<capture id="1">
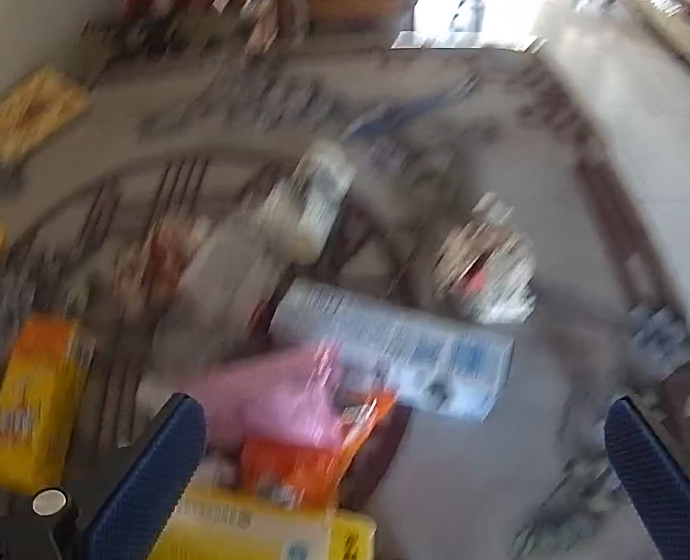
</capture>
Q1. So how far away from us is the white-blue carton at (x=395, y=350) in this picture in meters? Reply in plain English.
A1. The depth is 0.272 meters.

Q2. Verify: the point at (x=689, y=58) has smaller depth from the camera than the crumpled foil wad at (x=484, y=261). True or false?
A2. false

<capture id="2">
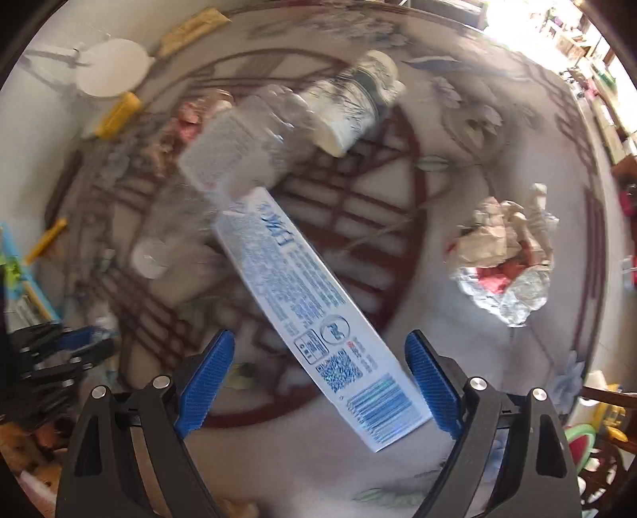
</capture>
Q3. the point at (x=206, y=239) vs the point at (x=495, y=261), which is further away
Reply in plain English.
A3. The point at (x=206, y=239) is the more distant one.

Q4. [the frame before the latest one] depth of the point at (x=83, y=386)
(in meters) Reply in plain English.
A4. Maybe 0.320 meters.

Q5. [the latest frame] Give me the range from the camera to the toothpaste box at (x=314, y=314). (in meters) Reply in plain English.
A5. 0.104 meters or so.

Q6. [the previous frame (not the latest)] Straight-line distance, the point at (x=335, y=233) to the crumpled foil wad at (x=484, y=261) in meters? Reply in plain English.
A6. About 0.131 meters apart.

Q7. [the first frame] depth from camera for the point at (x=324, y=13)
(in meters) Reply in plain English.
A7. I'd estimate 1.966 meters.

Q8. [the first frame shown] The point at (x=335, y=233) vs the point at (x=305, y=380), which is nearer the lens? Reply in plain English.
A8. The point at (x=305, y=380) is closer to the camera.

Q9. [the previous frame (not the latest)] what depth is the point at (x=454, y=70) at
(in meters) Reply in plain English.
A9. 0.543 meters or so.

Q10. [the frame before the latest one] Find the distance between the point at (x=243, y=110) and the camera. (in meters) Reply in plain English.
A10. That's 0.508 meters.

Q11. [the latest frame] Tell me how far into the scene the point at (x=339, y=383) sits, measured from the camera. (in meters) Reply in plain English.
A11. It's 0.099 meters away.

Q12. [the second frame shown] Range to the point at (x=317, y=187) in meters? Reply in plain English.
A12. 0.166 meters.

